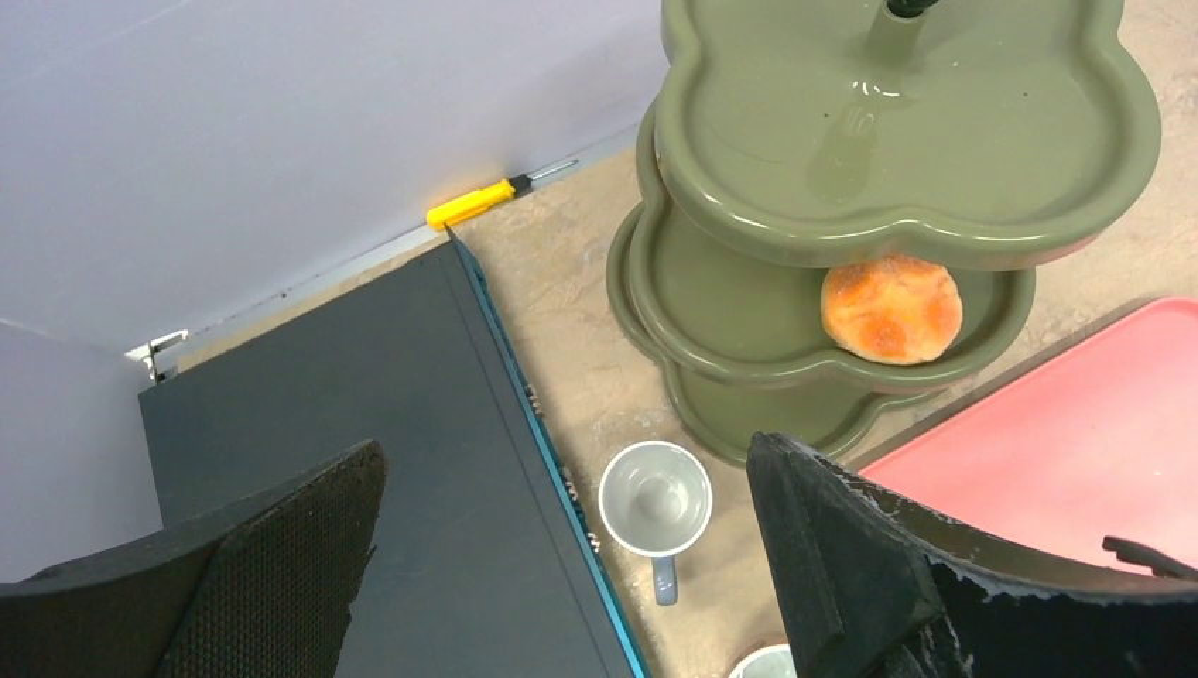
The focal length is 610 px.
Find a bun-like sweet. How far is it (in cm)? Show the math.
Location: (887, 300)
Edges: (821, 309), (961, 309)
Span in pixels = 961 - 821 = 140 px
True span ≈ 6.7 cm
Distance from the camera = focal length × true span / span in pixels = 610 × 6.7 / 140 = 29.2 cm
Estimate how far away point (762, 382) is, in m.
0.318
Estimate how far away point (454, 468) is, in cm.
43.3
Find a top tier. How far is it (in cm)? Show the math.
Location: (941, 134)
Edges: (656, 134), (1159, 134)
Span in pixels = 1159 - 656 = 503 px
True span ≈ 18.0 cm
Distance from the camera = focal length × true span / span in pixels = 610 × 18.0 / 503 = 21.8 cm
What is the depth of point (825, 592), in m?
0.103
